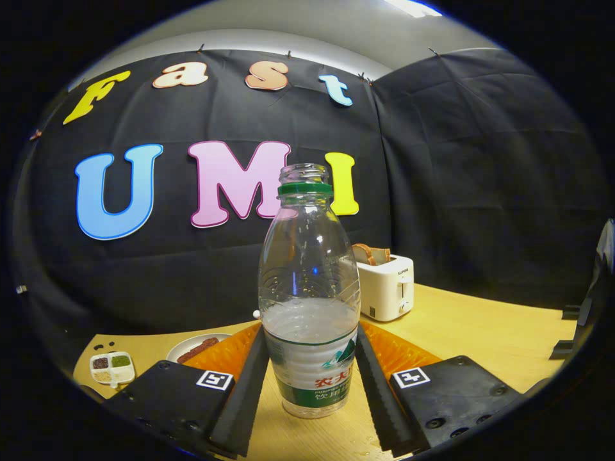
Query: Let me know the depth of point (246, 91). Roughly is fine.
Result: Maybe 60 cm.
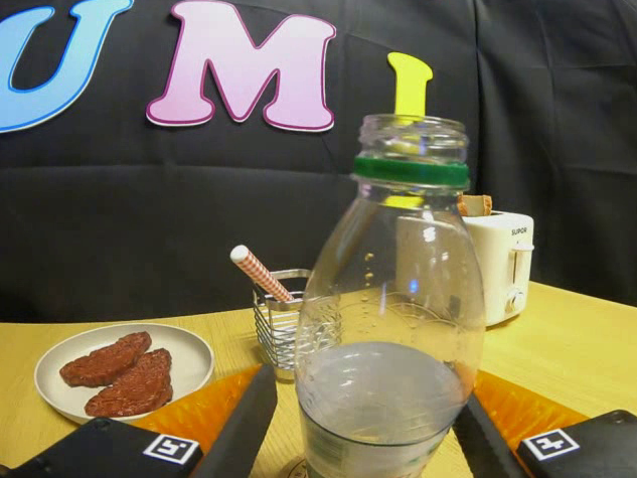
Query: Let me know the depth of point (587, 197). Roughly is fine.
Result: Maybe 68 cm.
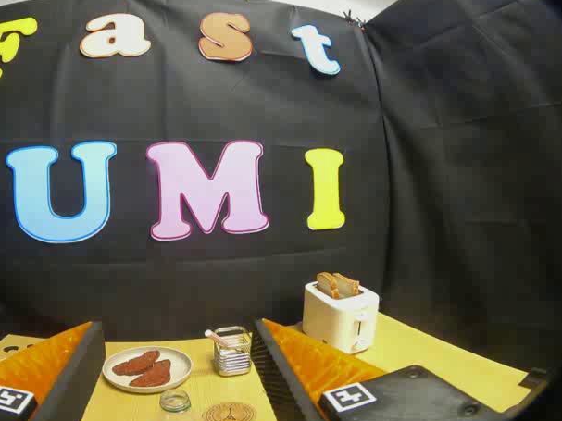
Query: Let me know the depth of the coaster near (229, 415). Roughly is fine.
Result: Maybe 39 cm.
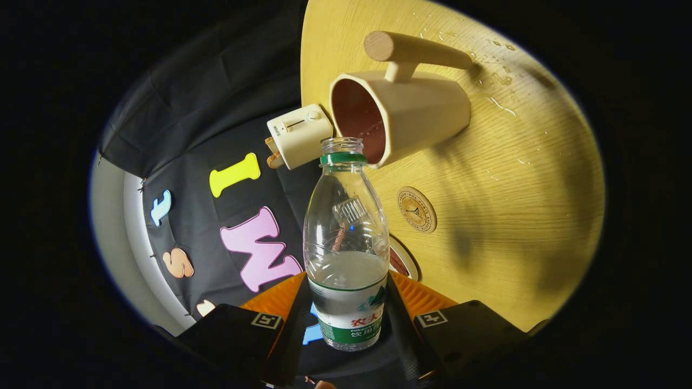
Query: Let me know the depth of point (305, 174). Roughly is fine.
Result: Maybe 70 cm.
